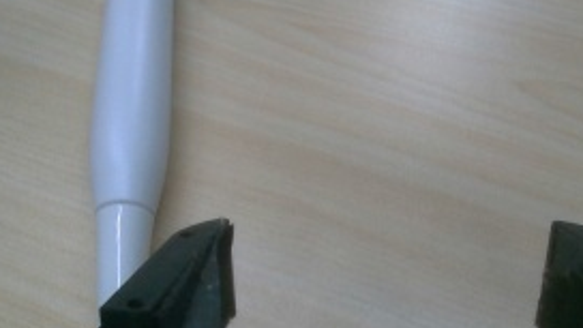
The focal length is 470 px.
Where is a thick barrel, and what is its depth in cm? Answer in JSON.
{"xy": [133, 88], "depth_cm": 16.5}
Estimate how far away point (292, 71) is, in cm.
19.2
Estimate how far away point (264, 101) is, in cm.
18.3
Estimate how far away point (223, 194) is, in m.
0.16
